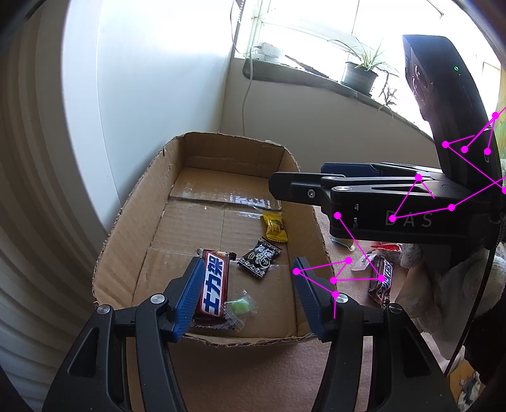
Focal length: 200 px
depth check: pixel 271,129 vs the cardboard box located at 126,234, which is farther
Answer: pixel 271,129
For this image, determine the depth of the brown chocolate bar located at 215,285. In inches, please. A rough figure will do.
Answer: 6
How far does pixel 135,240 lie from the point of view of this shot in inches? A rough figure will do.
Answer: 6
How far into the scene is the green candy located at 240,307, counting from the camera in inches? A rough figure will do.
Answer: 6
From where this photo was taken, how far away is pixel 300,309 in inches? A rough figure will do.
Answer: 6
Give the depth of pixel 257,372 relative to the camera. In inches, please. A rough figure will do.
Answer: 5
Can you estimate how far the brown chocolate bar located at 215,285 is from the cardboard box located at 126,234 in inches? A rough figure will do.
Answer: 3
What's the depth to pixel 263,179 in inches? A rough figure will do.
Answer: 12
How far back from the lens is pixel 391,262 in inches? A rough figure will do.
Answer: 8
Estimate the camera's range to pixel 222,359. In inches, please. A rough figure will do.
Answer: 5
